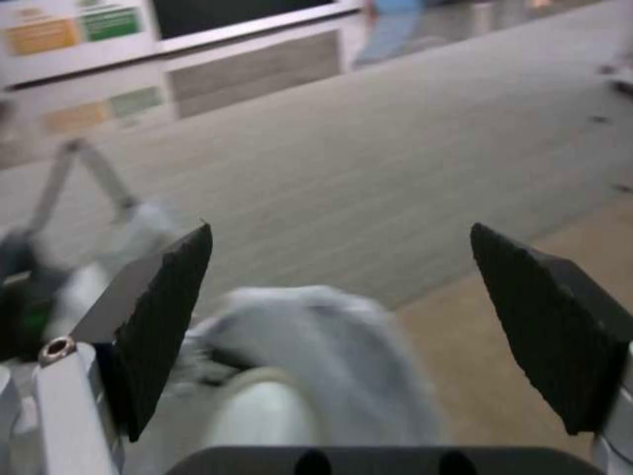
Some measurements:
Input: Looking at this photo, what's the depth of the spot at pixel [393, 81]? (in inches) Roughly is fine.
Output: 89 in from the camera.
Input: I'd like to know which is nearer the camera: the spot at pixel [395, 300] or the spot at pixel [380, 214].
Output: Pretty sure it's the spot at pixel [395, 300].
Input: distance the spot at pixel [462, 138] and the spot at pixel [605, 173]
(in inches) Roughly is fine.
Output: The distance is about 20 in.
